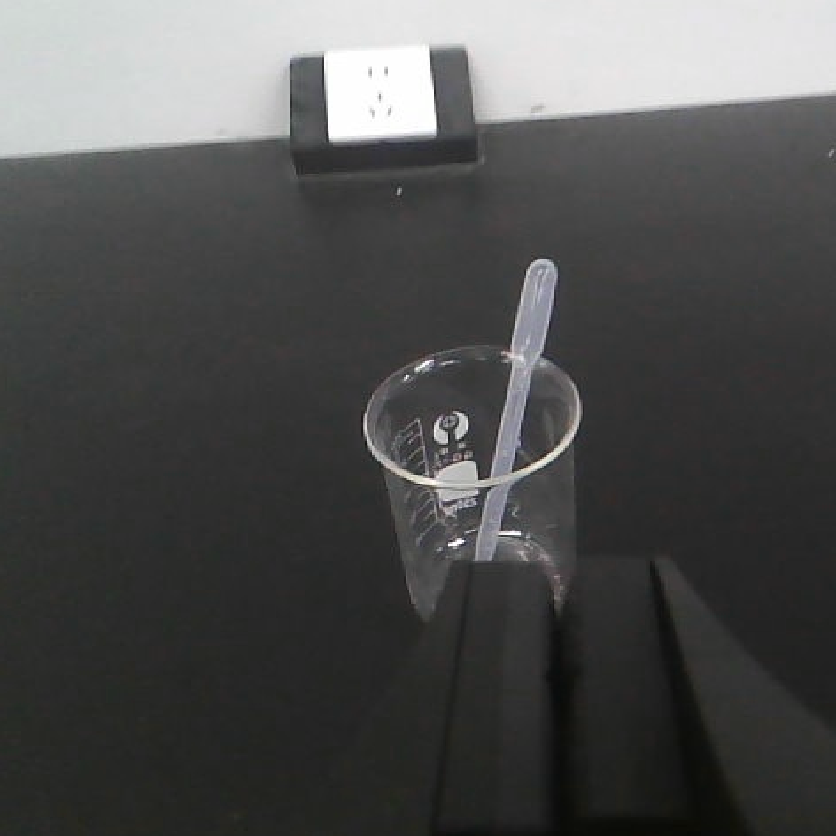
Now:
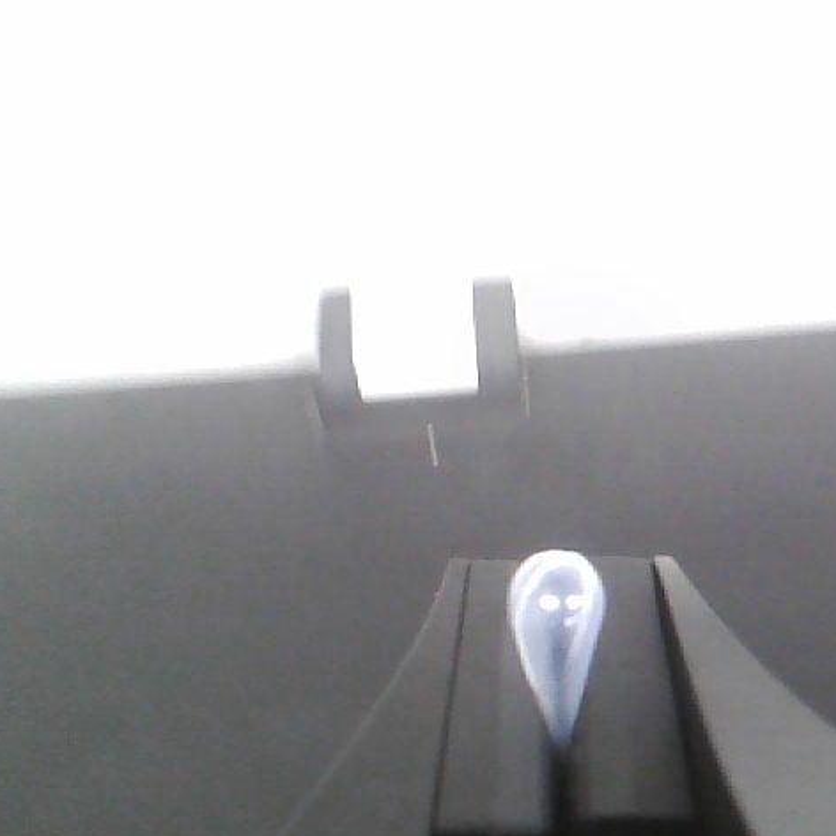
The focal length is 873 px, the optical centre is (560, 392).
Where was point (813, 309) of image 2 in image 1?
[744, 84]
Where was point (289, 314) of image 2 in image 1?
[262, 76]
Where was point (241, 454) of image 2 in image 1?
[223, 195]
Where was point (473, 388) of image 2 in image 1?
[432, 134]
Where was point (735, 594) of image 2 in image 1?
[658, 276]
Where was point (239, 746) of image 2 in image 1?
[239, 370]
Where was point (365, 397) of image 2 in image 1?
[333, 139]
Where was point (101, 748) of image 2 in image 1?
[119, 373]
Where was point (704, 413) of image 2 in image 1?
[641, 165]
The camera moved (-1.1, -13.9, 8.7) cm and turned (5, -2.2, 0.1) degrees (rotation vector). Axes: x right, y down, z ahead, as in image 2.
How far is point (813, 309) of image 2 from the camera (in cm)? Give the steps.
Same point in image 1: (744, 84)
Lens distortion: small
With the camera's turn undone = (744, 84) rotated by (-5, 2.2, -0.1) degrees = (774, 165)
Shift in y = 165 - 309 = -144 px
Pixels from centre = 165 - 392 = -227 px
Depth = (focal length × move down - pixels from centre × move ahead) / shift = (873 × (-13.9) - (-227) × 8.7) / (-144) = (-12134.7 - (-1974.9)) / (-144) = -10159.8 / (-144) = 70.6 cm
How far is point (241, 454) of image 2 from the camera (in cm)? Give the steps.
Same point in image 1: (223, 195)
Lens distortion: small
With the camera's turn undone = (223, 195) rotated by (-5, 2.2, -0.1) degrees = (266, 276)
Shift in y = 276 - 454 = -178 px
Pixels from centre = 276 - 392 = -116 px
Depth = (focal length × move down - pixels from centre × move ahead) / shift = (873 × (-13.9) - (-116) × 8.7) / (-178) = (-12134.7 - (-1009.2)) / (-178) = -11125.5 / (-178) = 62.5 cm
